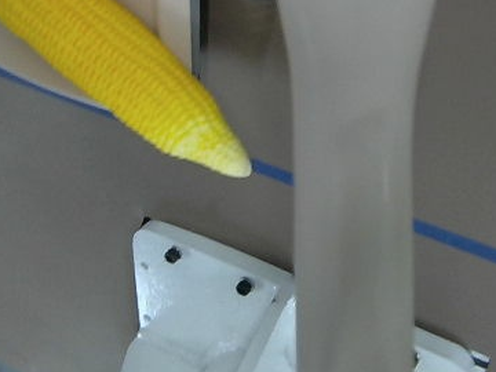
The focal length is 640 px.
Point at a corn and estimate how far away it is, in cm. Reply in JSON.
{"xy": [90, 37], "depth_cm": 34.0}
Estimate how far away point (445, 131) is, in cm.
33.8
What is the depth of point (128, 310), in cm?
55.3
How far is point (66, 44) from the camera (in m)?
0.34
